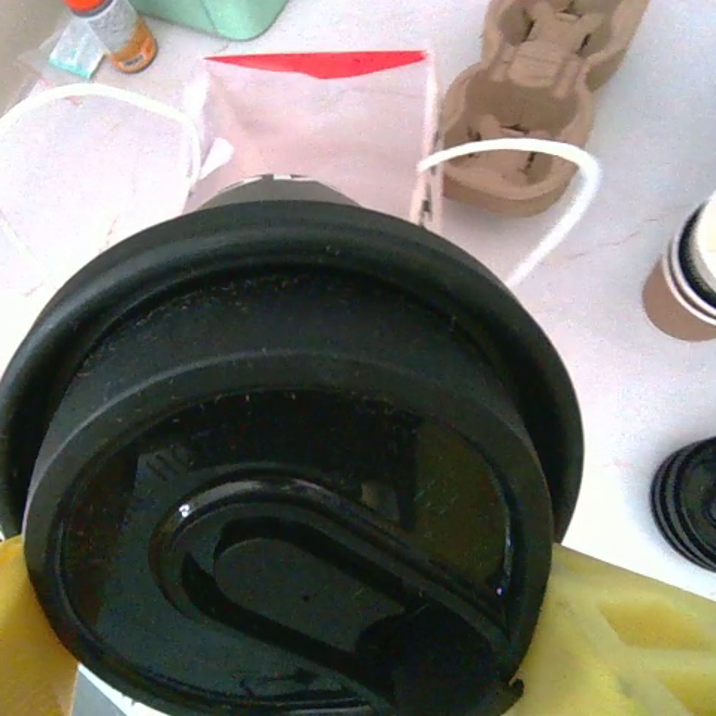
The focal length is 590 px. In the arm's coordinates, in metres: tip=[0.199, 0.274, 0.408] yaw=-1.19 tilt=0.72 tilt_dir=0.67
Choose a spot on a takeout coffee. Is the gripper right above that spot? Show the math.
Takeout coffee: at (284, 492)
Where the gripper would land: (288, 567)
Error right in the picture ~ 0.006 m
Error up in the picture ~ 0.012 m
Picture right, in the arm's axes = (cos(yaw), sin(yaw)) = (cos(-1.19), sin(-1.19)) = (0.372, -0.928)
Picture up, in the arm's axes = (-sin(yaw), cos(yaw)) = (0.928, 0.372)
Move = error right * picture right + error up * picture up = 0.006 * (0.372, -0.928) + 0.012 * (0.928, 0.372) = (0.013, -0.001) m
New position = tip + move = (0.199, 0.274) + (0.013, -0.001) = (0.212, 0.273) m
Distance to move = sqrt(0.013**2 + (-0.001)**2) = 0.013 m
Lined up (within 0.02 m)? 0.013 < 0.02, so yes
